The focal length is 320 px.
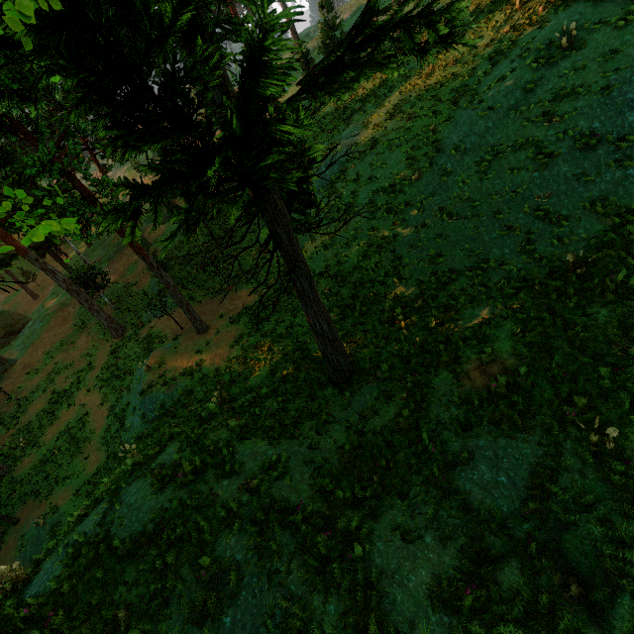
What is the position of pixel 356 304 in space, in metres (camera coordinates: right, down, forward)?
(1.79, -0.57, 14.53)

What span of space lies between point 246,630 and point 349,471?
152 inches

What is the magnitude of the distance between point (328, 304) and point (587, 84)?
1270cm

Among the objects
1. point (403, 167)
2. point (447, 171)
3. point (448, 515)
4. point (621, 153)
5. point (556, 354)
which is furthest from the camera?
point (403, 167)

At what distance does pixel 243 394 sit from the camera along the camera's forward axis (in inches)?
577

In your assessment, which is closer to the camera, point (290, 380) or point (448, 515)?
point (448, 515)

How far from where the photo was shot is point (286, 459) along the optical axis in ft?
27.9

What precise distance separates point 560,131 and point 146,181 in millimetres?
57813

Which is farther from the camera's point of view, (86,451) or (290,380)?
(86,451)

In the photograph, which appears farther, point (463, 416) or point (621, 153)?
point (621, 153)

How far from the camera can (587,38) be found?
1186 cm

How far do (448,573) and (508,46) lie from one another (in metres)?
21.5

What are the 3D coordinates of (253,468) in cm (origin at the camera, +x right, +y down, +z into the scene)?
(-170, 402, 843)

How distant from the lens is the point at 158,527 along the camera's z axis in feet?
24.0

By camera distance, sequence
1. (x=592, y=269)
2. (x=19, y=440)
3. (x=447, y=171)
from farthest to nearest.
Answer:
1. (x=19, y=440)
2. (x=447, y=171)
3. (x=592, y=269)

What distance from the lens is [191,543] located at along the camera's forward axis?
265 inches

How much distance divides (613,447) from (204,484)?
29.3ft

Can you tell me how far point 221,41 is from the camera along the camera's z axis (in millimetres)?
8352

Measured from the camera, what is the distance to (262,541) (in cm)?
645

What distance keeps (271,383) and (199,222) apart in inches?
363

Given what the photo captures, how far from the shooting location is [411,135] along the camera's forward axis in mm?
17703

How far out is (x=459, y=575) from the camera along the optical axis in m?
5.31

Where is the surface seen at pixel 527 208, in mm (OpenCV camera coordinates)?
(7616, -3924, 11469)
